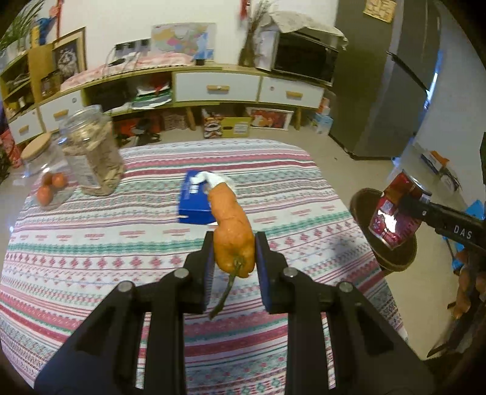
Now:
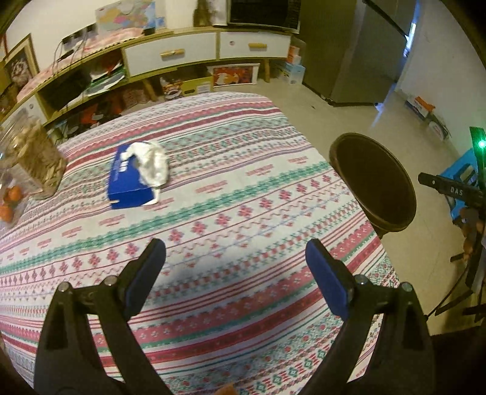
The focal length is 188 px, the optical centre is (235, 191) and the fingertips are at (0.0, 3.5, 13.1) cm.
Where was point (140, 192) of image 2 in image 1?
[207, 213]
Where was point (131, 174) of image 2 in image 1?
[201, 197]
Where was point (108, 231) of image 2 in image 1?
[173, 240]
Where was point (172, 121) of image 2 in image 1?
[230, 158]
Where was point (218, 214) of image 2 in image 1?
[270, 240]
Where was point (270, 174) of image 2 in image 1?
[308, 216]
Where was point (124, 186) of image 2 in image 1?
[194, 206]
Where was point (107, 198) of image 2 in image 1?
[175, 212]
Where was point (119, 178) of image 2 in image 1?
[190, 198]
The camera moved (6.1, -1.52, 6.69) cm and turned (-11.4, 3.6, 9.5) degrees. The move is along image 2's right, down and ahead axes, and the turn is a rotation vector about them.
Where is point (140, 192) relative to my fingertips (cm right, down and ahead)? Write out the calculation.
In image 1: (207, 213)
Lens distortion: too large to triangulate
Depth by eye ≈ 20.7 cm
Right of the camera ≈ -11.4 cm
Down from the camera ≈ 0.2 cm
From the fingertips = (right, down, depth) - fingertips = (-11.4, 0.2, 20.7) - (0.0, 3.5, 13.1) = (-11.4, -3.3, 7.6) cm
Would the fingertips close on that exact spot? no
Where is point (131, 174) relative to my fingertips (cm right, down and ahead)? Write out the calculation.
In image 1: (201, 197)
Lens distortion: too large to triangulate
Depth by eye ≈ 21.2 cm
Right of the camera ≈ -13.2 cm
Down from the camera ≈ -2.1 cm
From the fingertips = (right, down, depth) - fingertips = (-13.2, -2.1, 21.2) - (0.0, 3.5, 13.1) = (-13.2, -5.6, 8.1) cm
Would the fingertips close on that exact spot? no
